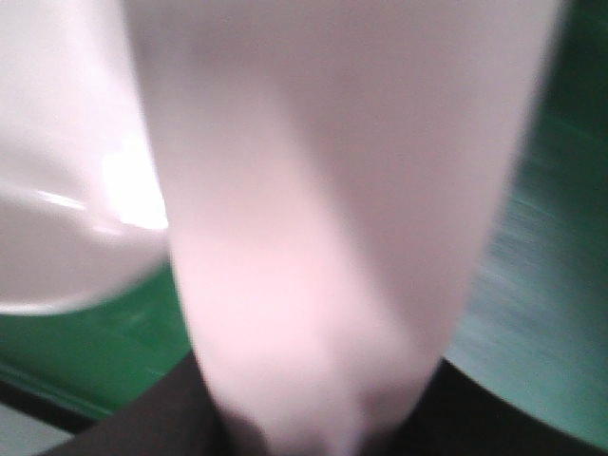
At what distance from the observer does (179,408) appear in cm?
7.3

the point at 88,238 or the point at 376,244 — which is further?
the point at 88,238

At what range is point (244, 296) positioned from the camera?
2.69 inches

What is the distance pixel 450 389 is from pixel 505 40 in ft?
0.188

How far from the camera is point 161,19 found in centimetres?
7.2

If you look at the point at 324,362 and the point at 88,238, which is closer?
the point at 324,362

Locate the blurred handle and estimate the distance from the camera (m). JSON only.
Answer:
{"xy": [332, 218], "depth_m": 0.064}

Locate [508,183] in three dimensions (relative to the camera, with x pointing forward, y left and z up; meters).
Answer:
(0.134, -0.058, 0.008)

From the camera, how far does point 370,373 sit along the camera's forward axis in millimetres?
80

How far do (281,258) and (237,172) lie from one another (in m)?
0.013

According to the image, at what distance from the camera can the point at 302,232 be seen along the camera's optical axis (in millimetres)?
64

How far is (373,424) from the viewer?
0.213 feet

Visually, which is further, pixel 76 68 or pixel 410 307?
pixel 76 68

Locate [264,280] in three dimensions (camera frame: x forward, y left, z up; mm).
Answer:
(66, 6, -10)

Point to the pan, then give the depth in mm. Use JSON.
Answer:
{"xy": [57, 190], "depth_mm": 164}

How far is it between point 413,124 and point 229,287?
0.113 feet

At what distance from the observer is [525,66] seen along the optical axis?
126 millimetres

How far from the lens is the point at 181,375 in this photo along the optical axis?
3.31 inches
